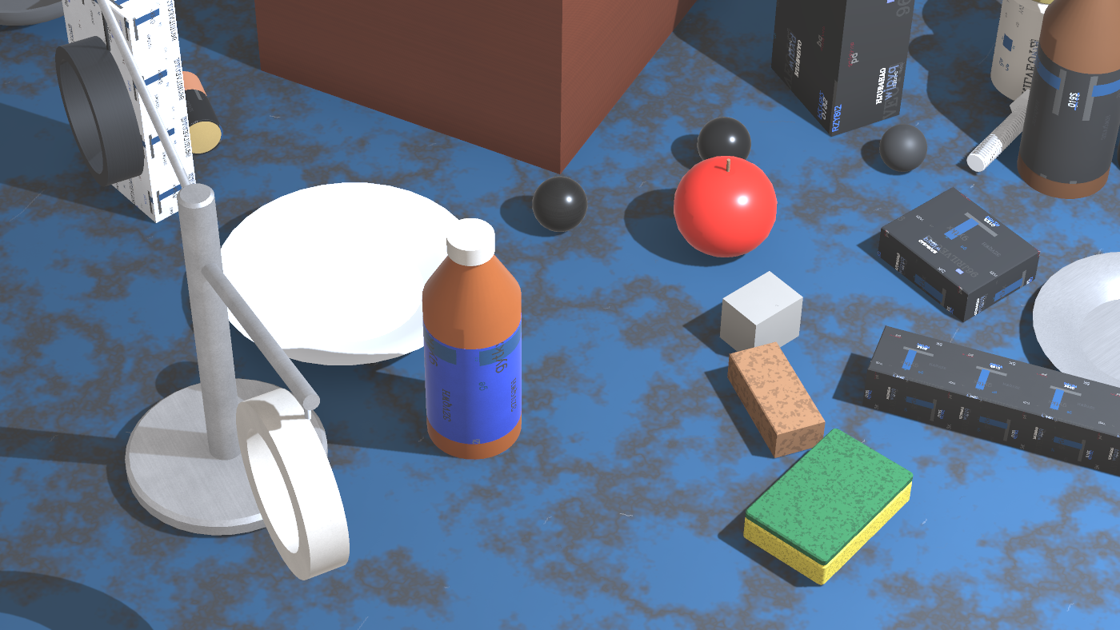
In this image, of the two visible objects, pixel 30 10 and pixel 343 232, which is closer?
pixel 343 232

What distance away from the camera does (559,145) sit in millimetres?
1853

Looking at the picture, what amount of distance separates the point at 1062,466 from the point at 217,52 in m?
0.736

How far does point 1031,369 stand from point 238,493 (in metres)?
0.529

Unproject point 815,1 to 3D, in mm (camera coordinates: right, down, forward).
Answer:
(188, -231, 1859)

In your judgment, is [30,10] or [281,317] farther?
[30,10]

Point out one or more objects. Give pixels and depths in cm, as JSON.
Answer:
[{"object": "ball", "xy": [903, 148], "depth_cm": 185.3}]

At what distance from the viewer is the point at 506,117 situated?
1860 millimetres

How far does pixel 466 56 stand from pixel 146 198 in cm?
25.3

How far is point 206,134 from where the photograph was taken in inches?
73.70

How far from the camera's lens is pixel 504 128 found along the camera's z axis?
186.9cm

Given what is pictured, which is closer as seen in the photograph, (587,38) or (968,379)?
(968,379)

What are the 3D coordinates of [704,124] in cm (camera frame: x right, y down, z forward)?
(10.9, -14.4, 191.5)

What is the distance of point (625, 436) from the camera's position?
1684 millimetres

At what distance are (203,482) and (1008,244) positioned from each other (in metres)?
0.587

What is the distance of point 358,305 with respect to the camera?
5.791ft

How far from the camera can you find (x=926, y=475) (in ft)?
5.452

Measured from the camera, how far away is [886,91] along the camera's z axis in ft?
6.231
